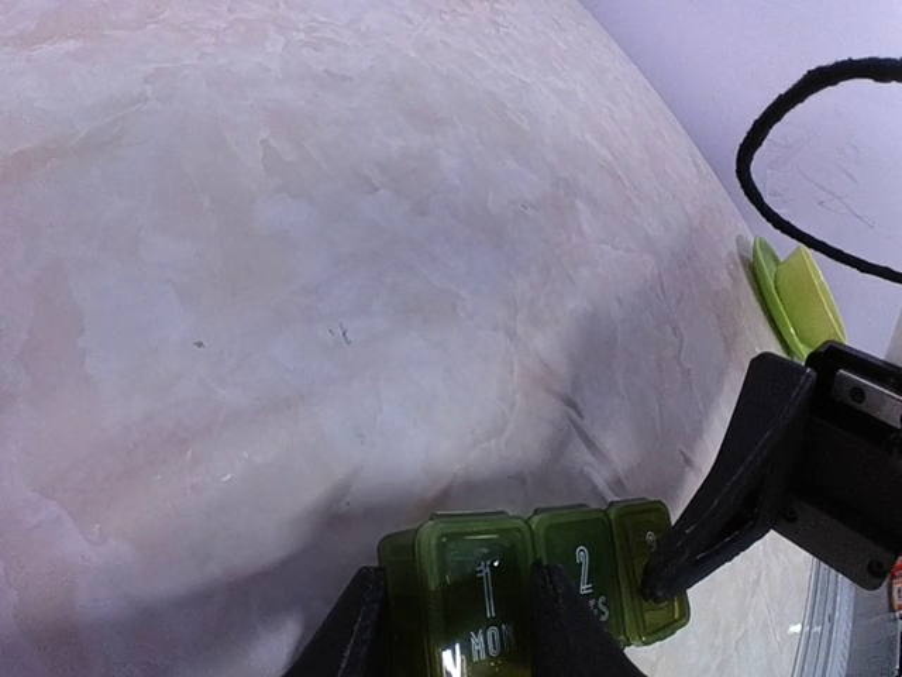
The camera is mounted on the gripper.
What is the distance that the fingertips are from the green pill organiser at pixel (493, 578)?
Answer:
The green pill organiser at pixel (493, 578) is 0.8 centimetres away.
